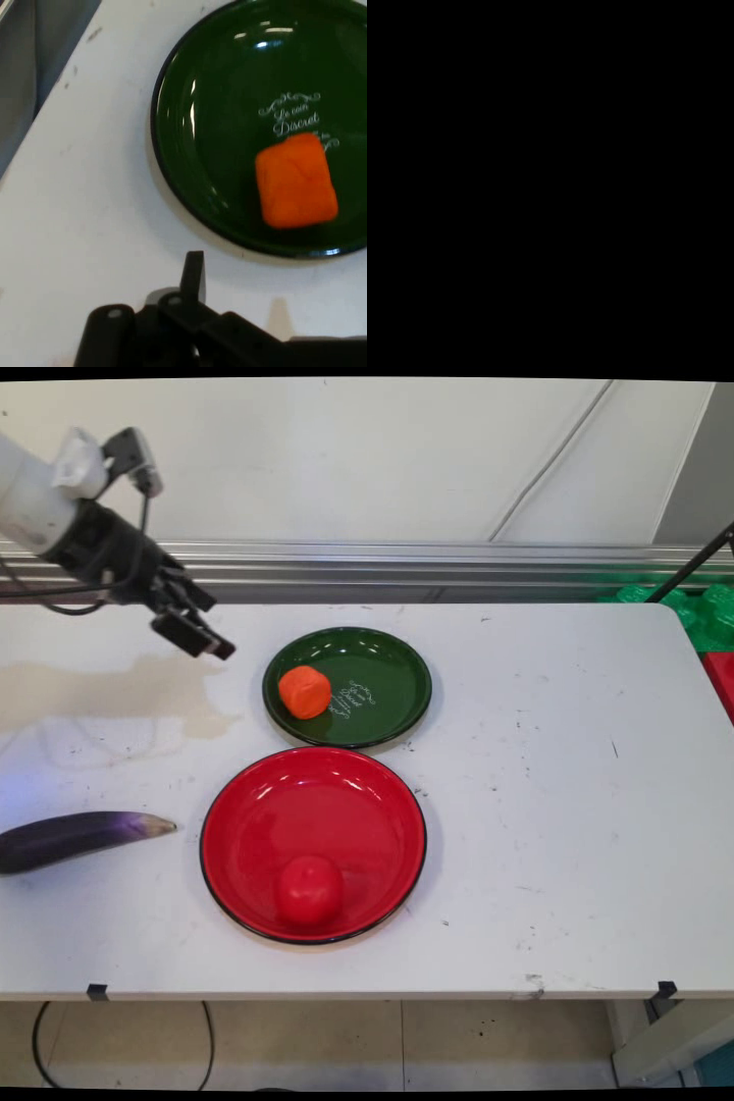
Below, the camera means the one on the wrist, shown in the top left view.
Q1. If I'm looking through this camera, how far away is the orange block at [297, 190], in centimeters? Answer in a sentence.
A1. From where the picture was taken, the orange block at [297, 190] is about 31.0 cm away.

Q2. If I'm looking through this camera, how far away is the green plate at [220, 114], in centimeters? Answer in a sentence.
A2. From where the picture was taken, the green plate at [220, 114] is about 38.7 cm away.

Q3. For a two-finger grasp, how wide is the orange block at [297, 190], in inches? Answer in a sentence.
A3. To grasp the orange block at [297, 190], the gripper must open about 1.9 in.

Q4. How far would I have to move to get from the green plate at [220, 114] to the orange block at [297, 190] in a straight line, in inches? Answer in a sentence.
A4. In the real scene, the green plate at [220, 114] and the orange block at [297, 190] are separated by 4.4 in, point to point.

